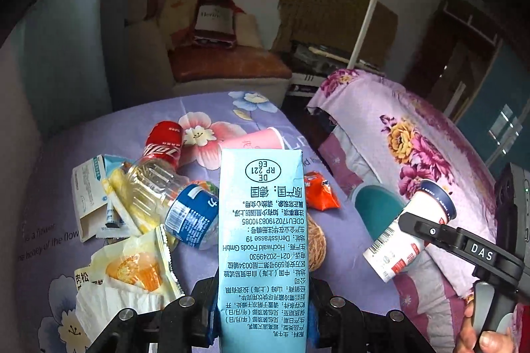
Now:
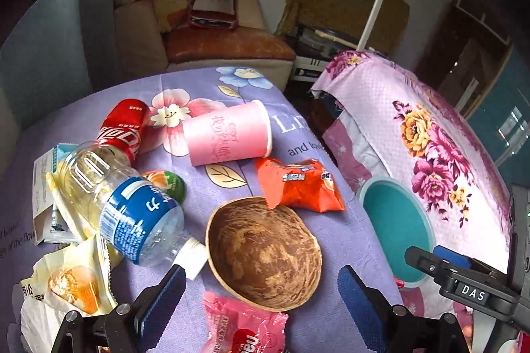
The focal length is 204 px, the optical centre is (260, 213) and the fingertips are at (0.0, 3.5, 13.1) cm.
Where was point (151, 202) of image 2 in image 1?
[211, 201]
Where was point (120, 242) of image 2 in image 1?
[187, 229]
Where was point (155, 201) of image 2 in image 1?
[213, 200]
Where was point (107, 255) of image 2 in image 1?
[166, 243]
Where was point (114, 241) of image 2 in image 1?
[180, 229]
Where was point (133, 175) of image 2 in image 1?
[190, 182]
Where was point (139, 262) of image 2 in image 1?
[199, 245]
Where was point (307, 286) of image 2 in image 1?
[317, 260]
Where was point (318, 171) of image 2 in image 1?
[319, 180]
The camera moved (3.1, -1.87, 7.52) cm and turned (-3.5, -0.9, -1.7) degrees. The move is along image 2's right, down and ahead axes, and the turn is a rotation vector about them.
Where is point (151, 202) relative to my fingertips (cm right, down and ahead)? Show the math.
Match in image 1: (211, 201)
Lens distortion: too large to triangulate
Depth by eye ≈ 13.1 cm
Right of the camera ≈ -7.8 cm
Down from the camera ≈ -0.7 cm
From the fingertips = (right, down, depth) − fingertips = (-7.8, -0.7, 13.1) − (0.0, 3.5, 13.1) = (-7.8, -4.2, 0.0) cm
Between the fingers? no
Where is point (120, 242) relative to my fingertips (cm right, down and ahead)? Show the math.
Match in image 1: (187, 229)
Lens distortion: too large to triangulate
Depth by eye ≈ 12.3 cm
Right of the camera ≈ -10.2 cm
Down from the camera ≈ 2.2 cm
From the fingertips = (right, down, depth) − fingertips = (-10.2, 2.2, 12.3) − (0.0, 3.5, 13.1) = (-10.2, -1.3, -0.8) cm
Between the fingers? no
